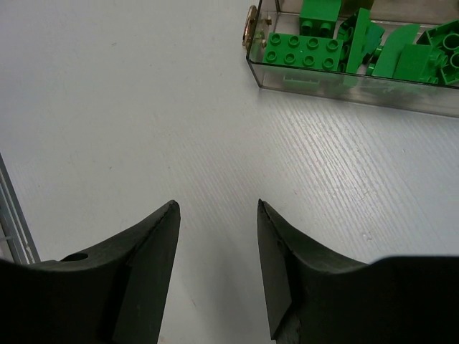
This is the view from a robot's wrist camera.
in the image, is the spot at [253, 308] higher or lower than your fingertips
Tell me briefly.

In the image, the spot at [253, 308] appears lower than the fingertips.

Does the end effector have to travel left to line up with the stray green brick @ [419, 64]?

no

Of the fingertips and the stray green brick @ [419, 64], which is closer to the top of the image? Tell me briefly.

The stray green brick @ [419, 64] is nearer the top of the image than the fingertips.

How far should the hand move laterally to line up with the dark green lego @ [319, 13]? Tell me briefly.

Close to 81 millimeters to the right.

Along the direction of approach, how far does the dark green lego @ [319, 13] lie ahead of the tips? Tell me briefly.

175 millimeters more.

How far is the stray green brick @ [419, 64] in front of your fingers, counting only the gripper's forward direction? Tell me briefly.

111 millimeters more.

